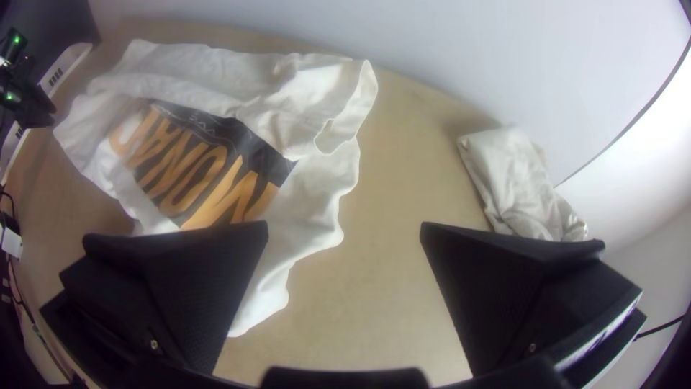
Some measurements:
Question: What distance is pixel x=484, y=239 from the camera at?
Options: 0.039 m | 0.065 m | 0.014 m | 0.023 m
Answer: 0.065 m

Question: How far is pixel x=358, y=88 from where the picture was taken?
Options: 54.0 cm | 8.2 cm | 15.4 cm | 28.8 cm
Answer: 28.8 cm

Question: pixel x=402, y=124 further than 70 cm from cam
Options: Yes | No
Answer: No

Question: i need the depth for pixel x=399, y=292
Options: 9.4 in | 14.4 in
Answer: 9.4 in

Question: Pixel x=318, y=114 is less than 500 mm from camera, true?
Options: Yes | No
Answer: Yes

